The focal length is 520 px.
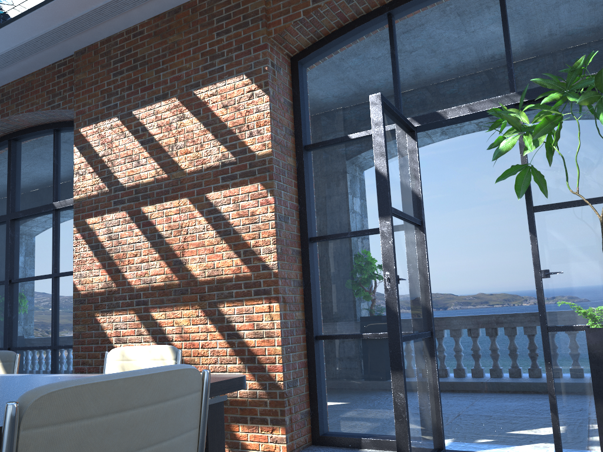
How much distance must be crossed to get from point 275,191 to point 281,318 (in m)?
1.02

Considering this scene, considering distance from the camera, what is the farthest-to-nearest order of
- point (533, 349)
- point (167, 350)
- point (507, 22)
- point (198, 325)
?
point (533, 349) → point (198, 325) → point (507, 22) → point (167, 350)

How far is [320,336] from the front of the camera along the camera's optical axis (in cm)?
435

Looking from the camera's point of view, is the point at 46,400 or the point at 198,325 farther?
the point at 198,325

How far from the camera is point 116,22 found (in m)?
5.12

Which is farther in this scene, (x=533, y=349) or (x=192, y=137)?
(x=533, y=349)

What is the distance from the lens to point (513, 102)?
3725mm

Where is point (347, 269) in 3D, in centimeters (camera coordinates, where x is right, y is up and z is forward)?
(38, -19, 432)

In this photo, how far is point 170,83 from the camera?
486cm

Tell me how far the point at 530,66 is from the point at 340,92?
152cm

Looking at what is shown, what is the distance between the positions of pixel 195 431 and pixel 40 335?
5633 millimetres

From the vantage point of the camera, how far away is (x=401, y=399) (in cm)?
316

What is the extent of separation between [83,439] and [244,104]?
3732 millimetres

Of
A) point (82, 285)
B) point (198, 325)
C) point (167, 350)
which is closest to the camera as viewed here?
point (167, 350)

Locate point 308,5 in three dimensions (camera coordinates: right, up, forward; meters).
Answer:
(0.05, 1.96, 4.22)

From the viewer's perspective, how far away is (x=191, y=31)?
4.79 meters

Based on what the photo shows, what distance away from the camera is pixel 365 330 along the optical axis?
420 centimetres

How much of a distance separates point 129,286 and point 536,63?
3871mm

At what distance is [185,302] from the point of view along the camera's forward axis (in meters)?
4.52

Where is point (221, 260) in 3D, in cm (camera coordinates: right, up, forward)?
(-67, -11, 437)

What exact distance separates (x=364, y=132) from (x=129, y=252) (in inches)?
96.1

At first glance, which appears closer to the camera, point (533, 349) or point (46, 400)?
point (46, 400)

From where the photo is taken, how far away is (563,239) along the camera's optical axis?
3561 mm
